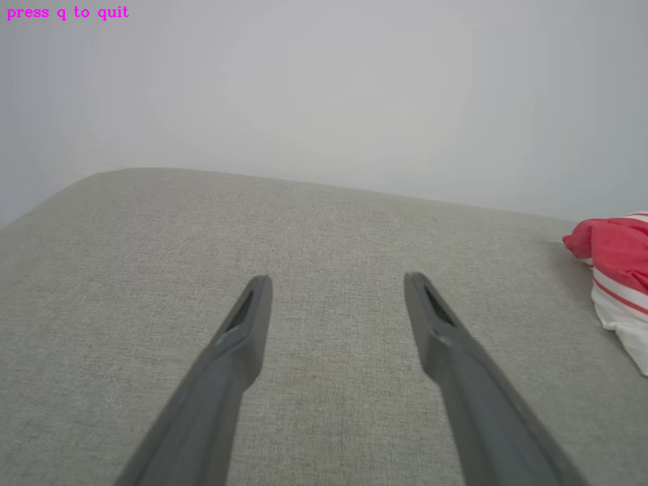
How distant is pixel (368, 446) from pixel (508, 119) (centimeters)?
approximately 53.8 cm

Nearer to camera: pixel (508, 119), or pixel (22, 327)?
pixel (22, 327)

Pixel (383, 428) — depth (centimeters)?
approximately 18.6 cm

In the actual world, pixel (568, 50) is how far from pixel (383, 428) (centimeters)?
approximately 58.0 cm

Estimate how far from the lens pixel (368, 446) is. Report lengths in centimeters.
approximately 17.9 cm

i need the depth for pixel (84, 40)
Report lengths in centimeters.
approximately 47.0 cm

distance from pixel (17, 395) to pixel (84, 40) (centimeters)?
approximately 50.0 cm

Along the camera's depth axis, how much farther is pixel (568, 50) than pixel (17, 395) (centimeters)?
approximately 27.5 cm

